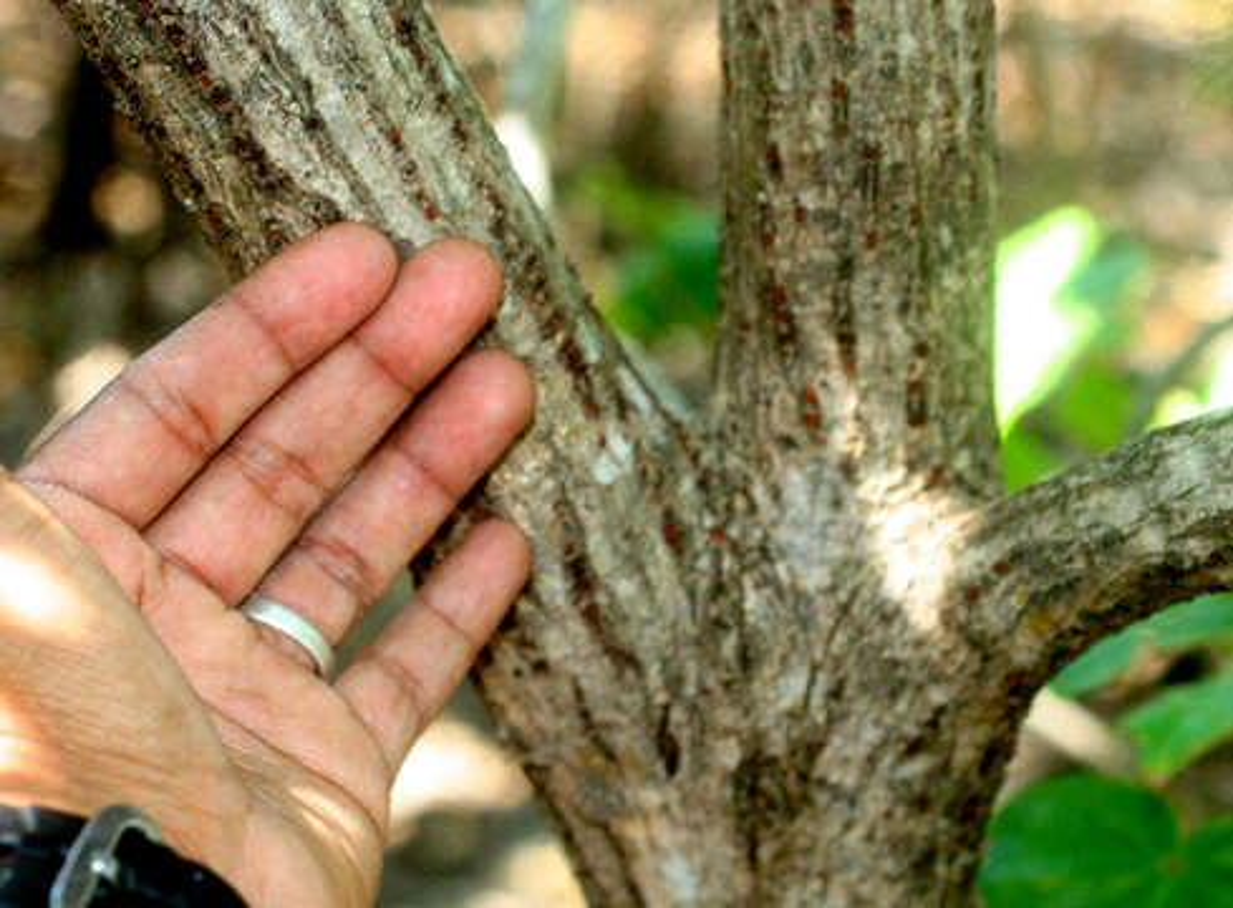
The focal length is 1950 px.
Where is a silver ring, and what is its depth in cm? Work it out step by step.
Location: (291, 629)
Edges: (250, 596), (331, 662)
Size in pixels = √((331 − 250)² + (662 − 596)²) = 104 px
True size ≈ 2.0 cm
Distance = focal length × true size / size in pixels = 1950 × 2.0 / 104 = 37.5 cm
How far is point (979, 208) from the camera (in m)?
0.357
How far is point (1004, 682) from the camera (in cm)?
35.0
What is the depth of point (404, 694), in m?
0.376
